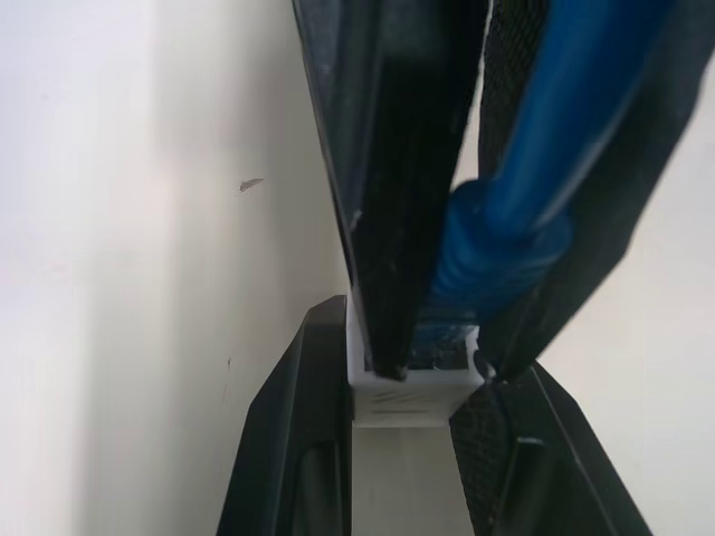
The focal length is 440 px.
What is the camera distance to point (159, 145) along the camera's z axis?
0.432 feet

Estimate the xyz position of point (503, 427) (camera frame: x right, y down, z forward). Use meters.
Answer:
(0.020, 0.022, 0.060)

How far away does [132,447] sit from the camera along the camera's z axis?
0.102m

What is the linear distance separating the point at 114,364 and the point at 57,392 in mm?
15

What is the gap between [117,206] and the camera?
0.406 ft

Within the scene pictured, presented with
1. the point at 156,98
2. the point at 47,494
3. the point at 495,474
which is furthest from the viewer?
the point at 156,98

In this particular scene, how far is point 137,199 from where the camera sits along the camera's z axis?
4.91 inches

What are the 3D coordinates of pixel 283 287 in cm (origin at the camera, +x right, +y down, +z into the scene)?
(-1.9, 0.5, 11.4)

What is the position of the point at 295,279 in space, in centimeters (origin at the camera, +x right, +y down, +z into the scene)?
(-1.6, 0.3, 11.5)

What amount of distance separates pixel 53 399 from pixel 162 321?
3.1cm

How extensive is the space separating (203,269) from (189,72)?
0.230 ft

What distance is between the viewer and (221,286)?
0.379 ft

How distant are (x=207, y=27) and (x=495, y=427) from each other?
15.3cm

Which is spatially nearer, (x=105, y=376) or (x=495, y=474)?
(x=495, y=474)

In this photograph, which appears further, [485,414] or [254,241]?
[254,241]

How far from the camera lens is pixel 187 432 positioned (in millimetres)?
103

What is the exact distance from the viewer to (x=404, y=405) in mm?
74

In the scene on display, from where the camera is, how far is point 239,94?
0.138 meters

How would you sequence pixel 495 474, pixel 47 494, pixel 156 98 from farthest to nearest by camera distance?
1. pixel 156 98
2. pixel 47 494
3. pixel 495 474

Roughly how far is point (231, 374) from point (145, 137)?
7.8 centimetres

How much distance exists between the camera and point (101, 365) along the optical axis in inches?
4.26

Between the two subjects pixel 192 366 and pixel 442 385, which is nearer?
pixel 442 385
